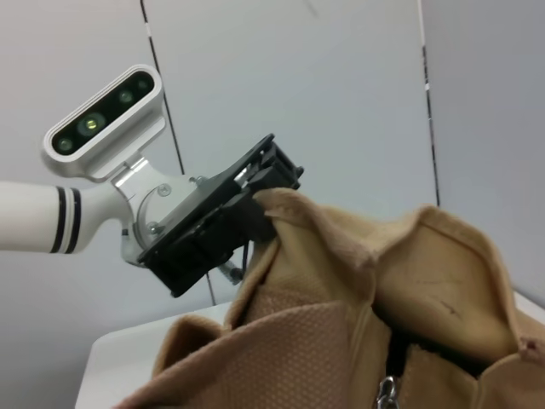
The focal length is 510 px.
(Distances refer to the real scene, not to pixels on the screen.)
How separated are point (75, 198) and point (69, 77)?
0.349 metres

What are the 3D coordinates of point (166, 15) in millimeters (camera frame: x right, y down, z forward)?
(-153, -261, 713)

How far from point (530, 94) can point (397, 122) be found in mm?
222

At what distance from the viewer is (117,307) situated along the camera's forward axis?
799 mm

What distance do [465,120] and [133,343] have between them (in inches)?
23.04

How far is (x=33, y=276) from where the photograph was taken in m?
0.762

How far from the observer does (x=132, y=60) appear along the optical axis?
0.722 metres

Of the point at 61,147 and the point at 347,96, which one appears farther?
the point at 347,96

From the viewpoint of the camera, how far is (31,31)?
69.1 cm

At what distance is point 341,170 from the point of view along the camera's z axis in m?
0.819

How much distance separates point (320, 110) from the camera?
0.784 metres

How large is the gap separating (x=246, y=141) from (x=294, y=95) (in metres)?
0.098

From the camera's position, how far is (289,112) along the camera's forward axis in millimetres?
777

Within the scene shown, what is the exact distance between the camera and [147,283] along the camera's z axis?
798 millimetres

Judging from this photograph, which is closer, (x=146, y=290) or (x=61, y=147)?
(x=61, y=147)

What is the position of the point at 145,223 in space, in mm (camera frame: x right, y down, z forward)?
(-89, 12, 347)

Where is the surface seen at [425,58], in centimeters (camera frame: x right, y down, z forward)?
(22.5, -22.5, 79.4)

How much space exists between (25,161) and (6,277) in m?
0.172

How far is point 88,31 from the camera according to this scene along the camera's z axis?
0.703 metres

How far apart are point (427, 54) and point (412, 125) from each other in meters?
0.109

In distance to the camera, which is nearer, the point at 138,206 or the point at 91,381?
the point at 138,206
